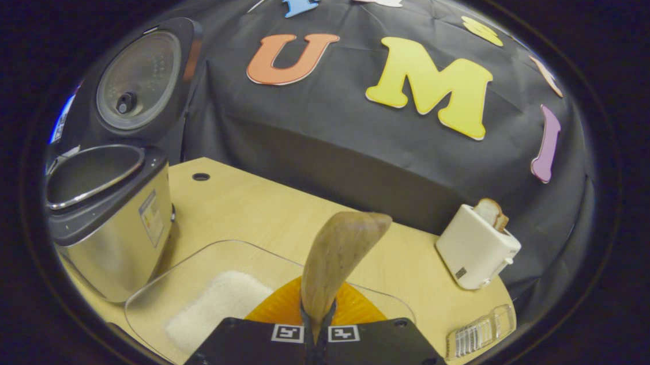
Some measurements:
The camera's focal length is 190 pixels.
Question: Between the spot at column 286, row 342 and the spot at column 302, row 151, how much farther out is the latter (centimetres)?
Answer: About 55.5 centimeters further away.

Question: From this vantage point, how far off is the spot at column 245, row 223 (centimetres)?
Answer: It's about 35.2 centimeters away.

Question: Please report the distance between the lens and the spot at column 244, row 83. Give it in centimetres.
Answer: That's 61.0 centimeters.

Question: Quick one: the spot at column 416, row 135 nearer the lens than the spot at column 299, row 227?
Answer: No.

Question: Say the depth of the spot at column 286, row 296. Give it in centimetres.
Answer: 9.6 centimeters or so.

